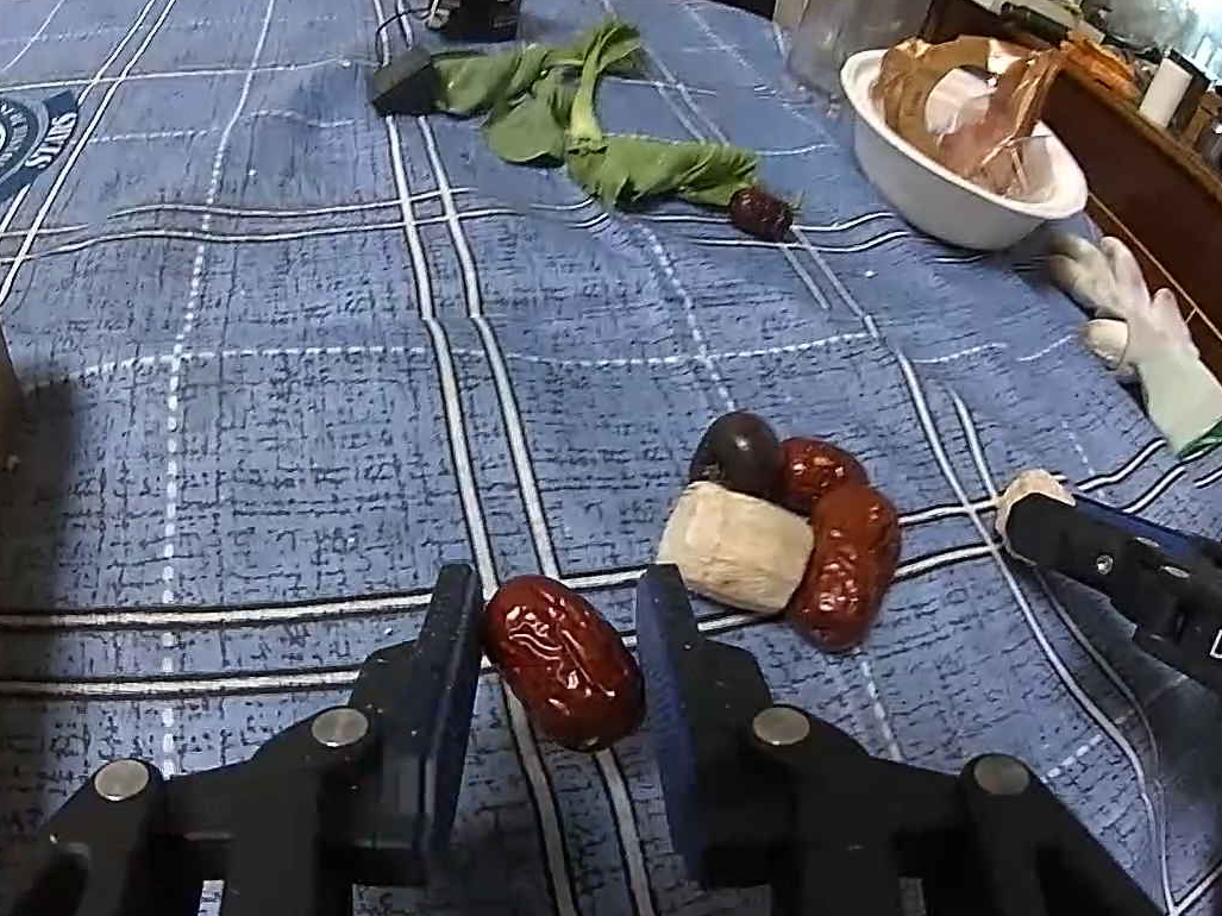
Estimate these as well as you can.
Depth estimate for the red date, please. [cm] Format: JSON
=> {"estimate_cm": 11.6}
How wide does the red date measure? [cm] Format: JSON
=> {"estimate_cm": 2.1}
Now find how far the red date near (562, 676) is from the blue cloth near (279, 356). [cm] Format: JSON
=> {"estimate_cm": 12.0}
